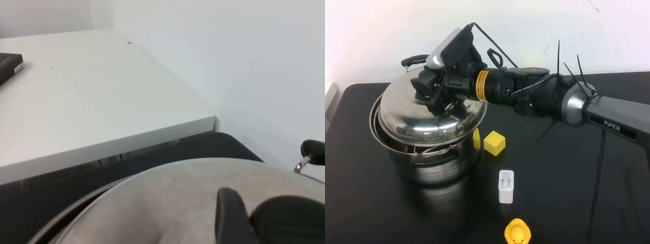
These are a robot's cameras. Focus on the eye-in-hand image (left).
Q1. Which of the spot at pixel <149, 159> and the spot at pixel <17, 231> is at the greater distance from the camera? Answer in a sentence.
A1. It would be the spot at pixel <149, 159>.

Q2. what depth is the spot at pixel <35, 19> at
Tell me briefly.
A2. Around 91.6 cm.

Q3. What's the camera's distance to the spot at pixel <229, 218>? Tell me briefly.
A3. Roughly 9.1 cm.

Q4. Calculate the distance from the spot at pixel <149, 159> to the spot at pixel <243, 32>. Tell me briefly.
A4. 21.7 cm

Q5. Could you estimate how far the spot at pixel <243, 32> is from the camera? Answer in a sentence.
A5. I'd estimate 42.7 cm.

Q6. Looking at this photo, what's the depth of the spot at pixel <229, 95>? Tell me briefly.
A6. Close to 48.4 cm.

